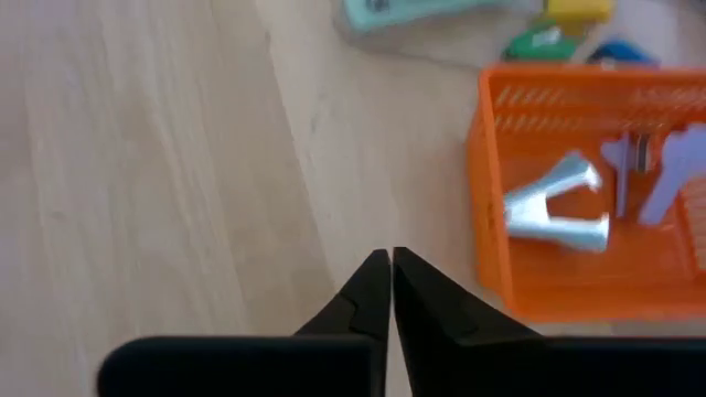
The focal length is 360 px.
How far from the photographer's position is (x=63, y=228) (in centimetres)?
18.8

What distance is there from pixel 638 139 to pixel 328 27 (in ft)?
0.66

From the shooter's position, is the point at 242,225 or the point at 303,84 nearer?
the point at 242,225

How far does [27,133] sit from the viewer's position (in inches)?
7.80

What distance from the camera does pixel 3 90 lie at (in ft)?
0.67

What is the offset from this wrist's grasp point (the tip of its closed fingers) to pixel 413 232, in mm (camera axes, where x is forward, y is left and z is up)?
(92, -23, 1)

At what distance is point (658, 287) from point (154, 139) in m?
0.30

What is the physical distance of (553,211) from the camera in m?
0.20

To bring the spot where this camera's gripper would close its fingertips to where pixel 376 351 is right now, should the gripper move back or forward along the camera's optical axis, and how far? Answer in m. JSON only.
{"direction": "back", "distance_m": 0.074}

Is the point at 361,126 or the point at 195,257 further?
the point at 361,126

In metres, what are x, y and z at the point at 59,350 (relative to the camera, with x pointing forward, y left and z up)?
(0.176, 0.147, -0.074)

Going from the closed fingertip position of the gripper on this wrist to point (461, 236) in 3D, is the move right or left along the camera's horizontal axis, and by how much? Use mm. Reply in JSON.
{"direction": "right", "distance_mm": 51}

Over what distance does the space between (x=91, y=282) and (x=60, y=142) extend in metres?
0.08

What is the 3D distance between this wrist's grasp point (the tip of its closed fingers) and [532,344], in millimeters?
73

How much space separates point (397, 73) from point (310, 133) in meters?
0.07

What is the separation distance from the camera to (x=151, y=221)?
0.19m

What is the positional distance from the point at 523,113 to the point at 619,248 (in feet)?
0.32

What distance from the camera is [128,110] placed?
0.673 feet

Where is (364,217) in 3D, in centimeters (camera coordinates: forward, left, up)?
(20.1, -0.6, -1.0)

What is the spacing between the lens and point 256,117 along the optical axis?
21.0 centimetres

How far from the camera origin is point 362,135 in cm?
21.2

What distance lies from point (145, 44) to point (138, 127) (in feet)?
0.18

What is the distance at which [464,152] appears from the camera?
214mm

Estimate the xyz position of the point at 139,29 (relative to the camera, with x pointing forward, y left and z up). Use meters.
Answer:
(0.217, 0.132, 0.105)
